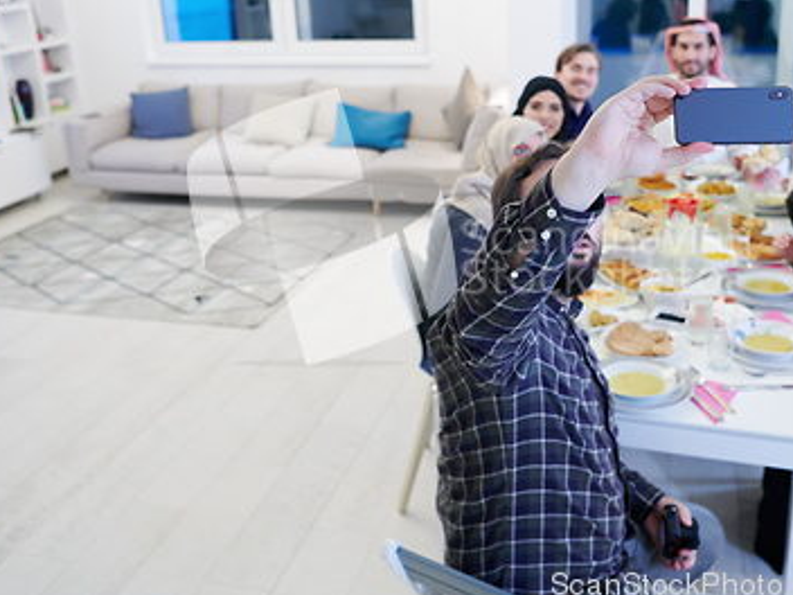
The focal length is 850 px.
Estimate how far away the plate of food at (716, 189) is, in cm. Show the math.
Endpoints: (698, 186), (734, 194)
Actual size ≈ 14.3 cm
Size in the image = √((734 − 698)² + (194 − 186)²) = 37 px
Depth = focal length × actual size ÷ size in the image = 850 × 14.3 ÷ 37 = 328.5 cm
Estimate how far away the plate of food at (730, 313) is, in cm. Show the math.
Endpoints: (712, 308), (753, 317)
Actual size ≈ 10.8 cm
Size in the image = √((753 − 712)² + (317 − 308)²) = 42 px
Depth = focal length × actual size ÷ size in the image = 850 × 10.8 ÷ 42 = 218.6 cm
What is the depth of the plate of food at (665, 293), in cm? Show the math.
Endpoints: (639, 293), (686, 294)
Actual size ≈ 12.4 cm
Size in the image = √((686 − 639)² + (294 − 293)²) = 47 px
Depth = focal length × actual size ÷ size in the image = 850 × 12.4 ÷ 47 = 224.3 cm
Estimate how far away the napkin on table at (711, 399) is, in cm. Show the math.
Endpoints: (692, 392), (733, 411)
Actual size ≈ 9.6 cm
Size in the image = √((733 − 692)² + (411 − 392)²) = 45 px
Depth = focal length × actual size ÷ size in the image = 850 × 9.6 ÷ 45 = 181.3 cm
